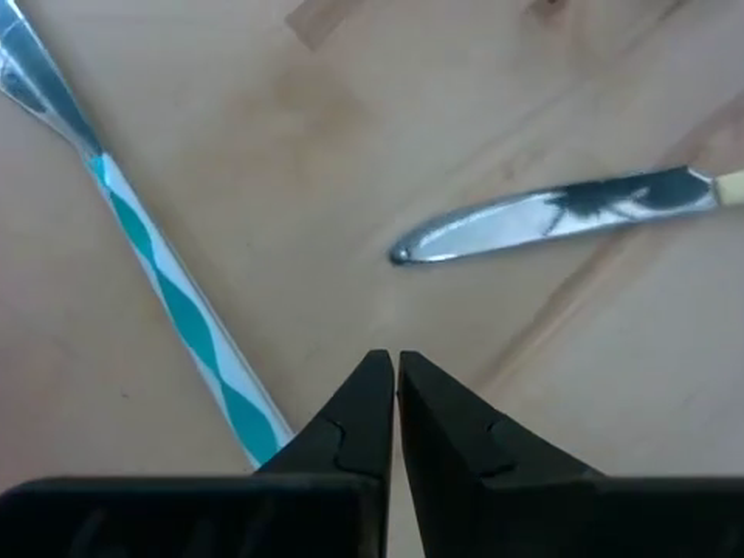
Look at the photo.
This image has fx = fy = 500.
**Is the blade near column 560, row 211 too wide for fingers limited to a 3 centimeters opening?**
no

**In which horizontal direction must the blade be translated to be centred in the frame?**
left

